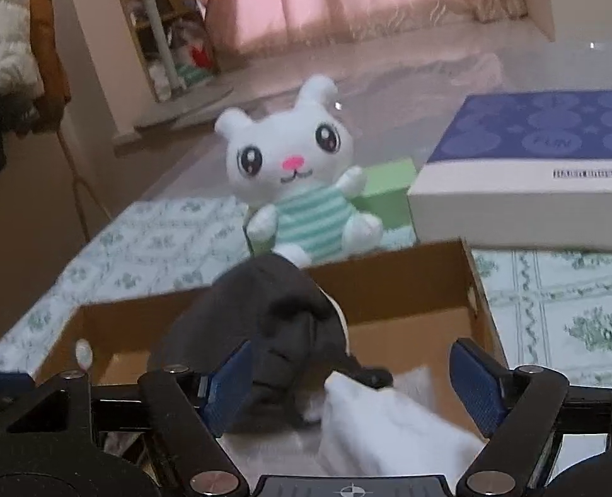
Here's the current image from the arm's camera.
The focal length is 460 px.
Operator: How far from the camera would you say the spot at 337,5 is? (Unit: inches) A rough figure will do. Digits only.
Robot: 70
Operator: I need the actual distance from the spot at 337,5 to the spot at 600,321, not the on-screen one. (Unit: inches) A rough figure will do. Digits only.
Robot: 72
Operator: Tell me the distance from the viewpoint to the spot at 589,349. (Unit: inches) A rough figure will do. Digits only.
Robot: 11
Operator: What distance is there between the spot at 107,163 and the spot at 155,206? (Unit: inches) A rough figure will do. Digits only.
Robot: 43
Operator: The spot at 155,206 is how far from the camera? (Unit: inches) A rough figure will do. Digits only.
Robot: 28
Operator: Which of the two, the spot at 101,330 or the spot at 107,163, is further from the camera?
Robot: spot at 107,163
